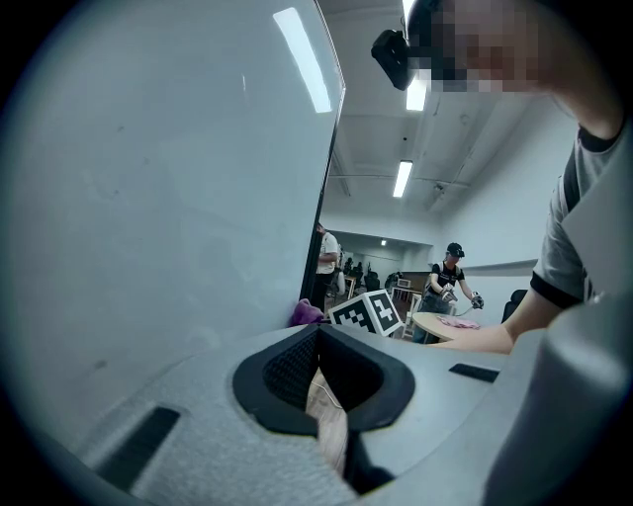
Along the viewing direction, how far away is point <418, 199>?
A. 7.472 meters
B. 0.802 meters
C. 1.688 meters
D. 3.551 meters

D

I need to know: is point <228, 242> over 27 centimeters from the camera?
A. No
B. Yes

A

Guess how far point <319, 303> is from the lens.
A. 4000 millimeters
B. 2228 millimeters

B

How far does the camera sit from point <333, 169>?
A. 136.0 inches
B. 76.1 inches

A

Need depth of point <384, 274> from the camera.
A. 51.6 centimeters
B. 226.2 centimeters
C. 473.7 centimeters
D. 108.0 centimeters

C

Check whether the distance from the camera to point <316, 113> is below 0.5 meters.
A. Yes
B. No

A

